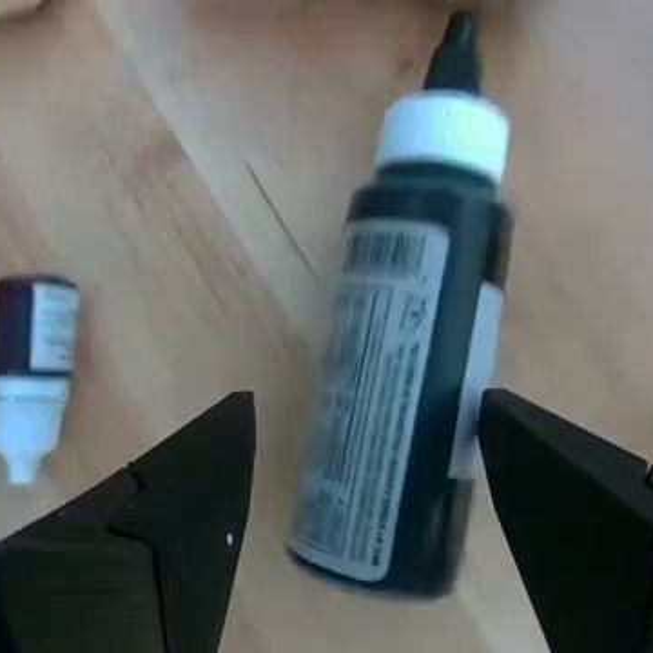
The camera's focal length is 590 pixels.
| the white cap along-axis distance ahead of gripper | 0.027 meters. |
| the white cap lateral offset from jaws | 0.013 meters to the right. |
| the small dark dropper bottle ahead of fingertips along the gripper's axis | 0.028 meters. |
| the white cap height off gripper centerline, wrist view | 0.050 meters up. |
